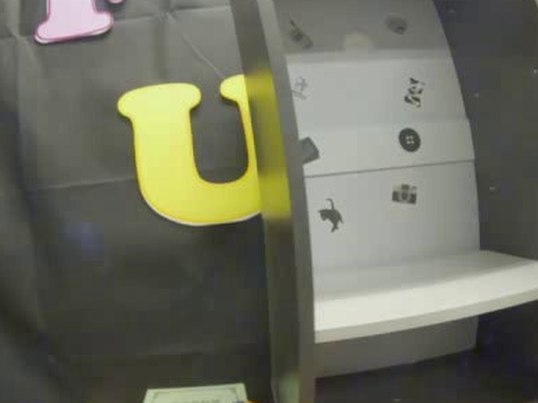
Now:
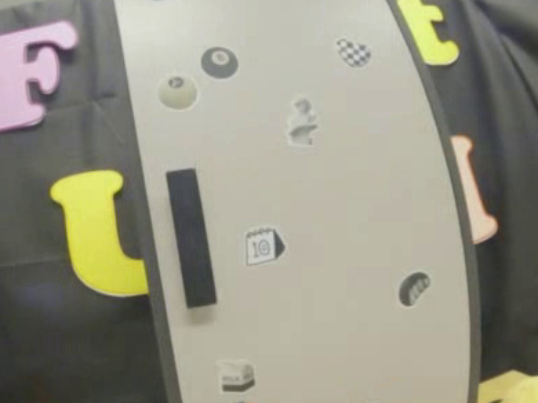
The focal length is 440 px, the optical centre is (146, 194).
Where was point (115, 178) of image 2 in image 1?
[191, 92]
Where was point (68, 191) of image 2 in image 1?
[137, 104]
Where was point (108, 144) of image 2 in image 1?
[183, 56]
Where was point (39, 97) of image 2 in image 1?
[106, 6]
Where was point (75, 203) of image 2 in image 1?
[145, 118]
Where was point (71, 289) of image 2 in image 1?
[137, 215]
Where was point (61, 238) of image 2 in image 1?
[128, 156]
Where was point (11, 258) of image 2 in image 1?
[70, 180]
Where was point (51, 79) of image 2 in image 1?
out of view
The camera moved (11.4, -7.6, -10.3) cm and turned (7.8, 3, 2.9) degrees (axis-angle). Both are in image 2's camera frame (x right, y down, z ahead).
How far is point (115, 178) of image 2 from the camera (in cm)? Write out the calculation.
In image 1: (191, 92)
Lens distortion: too large to triangulate
Estimated depth: about 100.4 cm
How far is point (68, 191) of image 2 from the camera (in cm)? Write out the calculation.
In image 1: (137, 104)
Lens distortion: too large to triangulate
Estimated depth: about 101.9 cm
